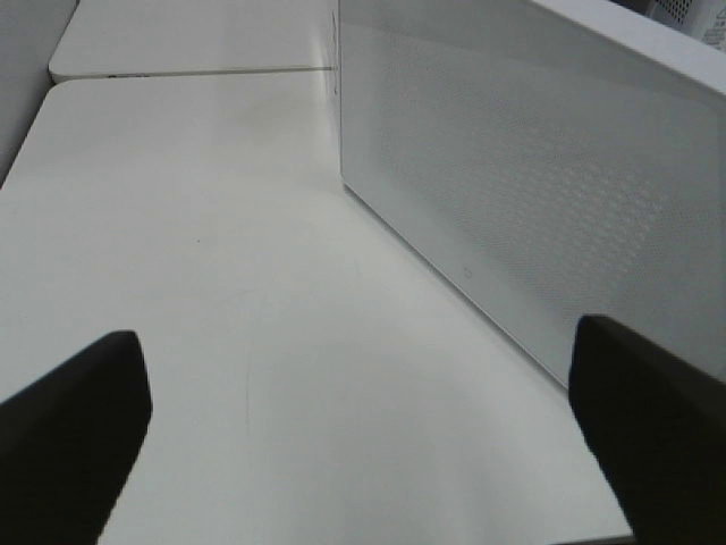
From the viewpoint of this photo, the surface at (268, 461) is 36.5 cm away.
The open door seen at (533, 192) and the surface at (73, 68) differ in depth, and the closer of them is the open door seen at (533, 192).
Judging by eye, the surface at (573, 291) is 35.1 cm from the camera.
The photo places the surface at (474, 484) at a depth of 35.6 cm.
The camera is separated from the surface at (306, 231) by 51.8 cm.
The surface at (507, 517) appears at a camera distance of 34.2 cm.
The straight-line distance between the surface at (505, 108) and the open door seen at (533, 192) is 5.4 cm.
The z-distance from the camera to the surface at (505, 108) is 33.7 cm.
